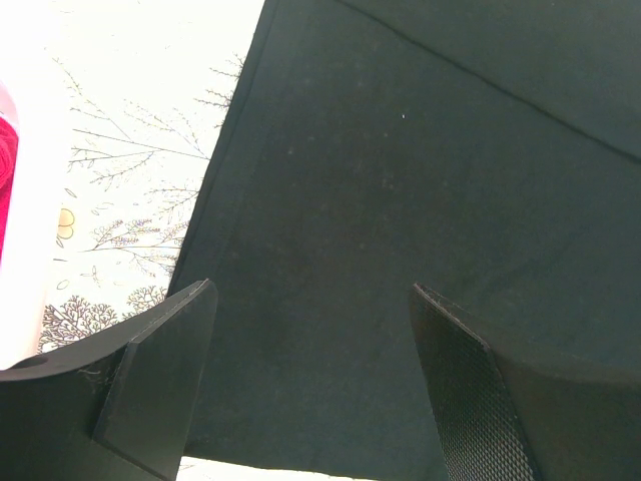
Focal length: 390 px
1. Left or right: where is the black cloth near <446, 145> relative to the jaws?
Right
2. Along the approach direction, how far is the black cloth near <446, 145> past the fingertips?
129 mm
